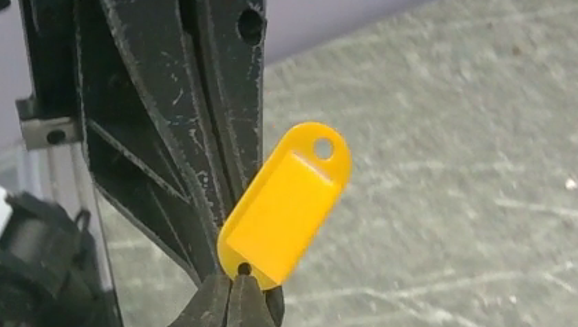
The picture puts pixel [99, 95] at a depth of 6.8 inches.
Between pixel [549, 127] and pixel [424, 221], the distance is 6.6 inches.
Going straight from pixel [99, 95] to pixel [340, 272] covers 15.8 inches.
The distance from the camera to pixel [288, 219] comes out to 6.0 inches.
